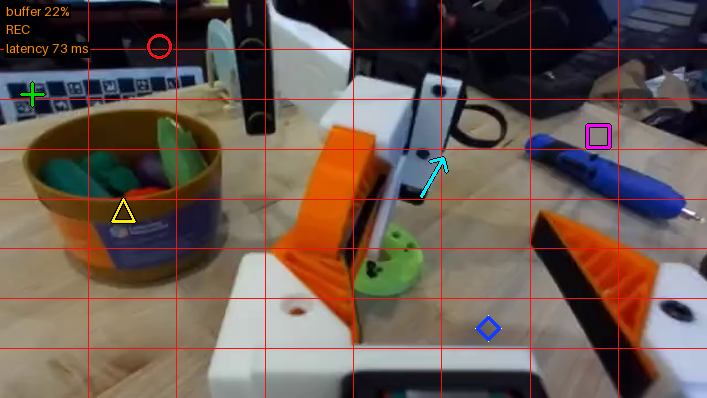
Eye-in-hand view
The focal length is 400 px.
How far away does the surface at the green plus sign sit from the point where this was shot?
~1293 mm
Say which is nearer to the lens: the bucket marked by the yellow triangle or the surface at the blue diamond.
The bucket marked by the yellow triangle
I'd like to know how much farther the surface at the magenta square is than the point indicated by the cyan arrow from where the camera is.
~149 mm
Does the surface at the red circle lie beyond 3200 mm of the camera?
No
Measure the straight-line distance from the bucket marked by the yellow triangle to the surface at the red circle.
~1391 mm
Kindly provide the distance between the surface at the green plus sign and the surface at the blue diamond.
~1551 mm
